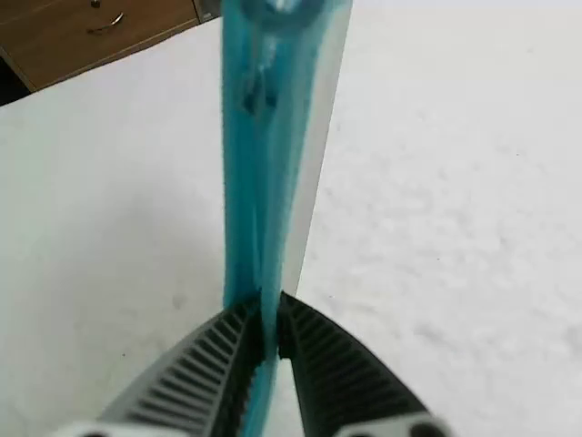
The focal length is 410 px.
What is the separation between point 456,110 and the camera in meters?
0.301

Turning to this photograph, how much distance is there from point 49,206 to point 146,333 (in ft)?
0.383

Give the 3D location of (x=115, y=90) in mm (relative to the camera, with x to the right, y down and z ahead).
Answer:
(-129, -95, 321)

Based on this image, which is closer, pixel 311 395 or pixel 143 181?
pixel 311 395

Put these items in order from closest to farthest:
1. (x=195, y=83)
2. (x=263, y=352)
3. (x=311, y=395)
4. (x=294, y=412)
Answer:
(x=311, y=395) < (x=263, y=352) < (x=294, y=412) < (x=195, y=83)

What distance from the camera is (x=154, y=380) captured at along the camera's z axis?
0.090 meters

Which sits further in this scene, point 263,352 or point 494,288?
point 494,288

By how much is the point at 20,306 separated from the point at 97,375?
0.070 meters

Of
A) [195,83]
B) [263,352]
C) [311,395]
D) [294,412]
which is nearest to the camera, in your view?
[311,395]

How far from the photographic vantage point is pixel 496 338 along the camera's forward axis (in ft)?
0.804

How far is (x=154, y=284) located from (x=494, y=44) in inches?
12.09

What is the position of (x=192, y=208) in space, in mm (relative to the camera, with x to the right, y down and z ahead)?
(-62, -4, 282)

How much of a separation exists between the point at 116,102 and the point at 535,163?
0.305m

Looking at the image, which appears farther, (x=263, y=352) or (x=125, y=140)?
(x=125, y=140)

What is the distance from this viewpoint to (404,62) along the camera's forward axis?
1.045 ft

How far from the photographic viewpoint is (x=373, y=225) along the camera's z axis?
0.273m

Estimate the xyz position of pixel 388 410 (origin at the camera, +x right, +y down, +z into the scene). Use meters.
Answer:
(0.021, 0.039, 0.083)

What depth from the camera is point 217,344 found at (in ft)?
0.345

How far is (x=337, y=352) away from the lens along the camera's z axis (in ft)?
0.340

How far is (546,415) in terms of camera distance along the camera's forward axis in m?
0.231

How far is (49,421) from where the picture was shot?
237 mm

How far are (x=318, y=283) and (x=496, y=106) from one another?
183 millimetres

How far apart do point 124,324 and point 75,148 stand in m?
0.136
